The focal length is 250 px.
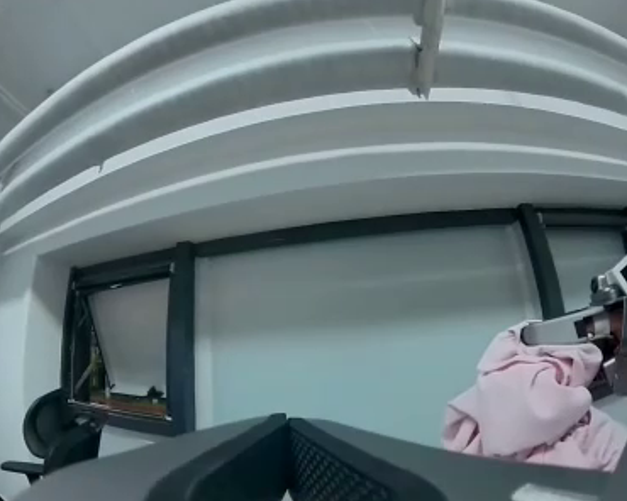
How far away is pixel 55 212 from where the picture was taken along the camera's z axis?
1.08m

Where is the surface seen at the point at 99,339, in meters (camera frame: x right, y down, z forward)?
(-1.489, 0.576, 1.342)

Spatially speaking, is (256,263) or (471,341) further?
(256,263)

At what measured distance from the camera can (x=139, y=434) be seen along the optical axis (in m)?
0.95

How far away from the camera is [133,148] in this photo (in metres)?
0.84

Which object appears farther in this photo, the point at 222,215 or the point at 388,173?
the point at 222,215

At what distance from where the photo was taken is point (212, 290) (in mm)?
1226

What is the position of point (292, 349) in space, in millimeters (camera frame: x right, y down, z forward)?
(-90, 440, 1073)

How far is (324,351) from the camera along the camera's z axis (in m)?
1.05

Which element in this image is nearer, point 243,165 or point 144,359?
point 243,165

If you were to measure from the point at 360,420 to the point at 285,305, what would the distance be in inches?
24.03

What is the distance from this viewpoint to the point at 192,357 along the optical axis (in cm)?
106.4

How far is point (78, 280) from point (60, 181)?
780 mm

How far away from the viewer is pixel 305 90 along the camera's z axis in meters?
0.78

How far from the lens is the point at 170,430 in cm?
88.7

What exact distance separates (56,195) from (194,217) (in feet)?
3.03

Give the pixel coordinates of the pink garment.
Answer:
[539,405]

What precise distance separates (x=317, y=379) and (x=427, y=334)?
1.704 feet
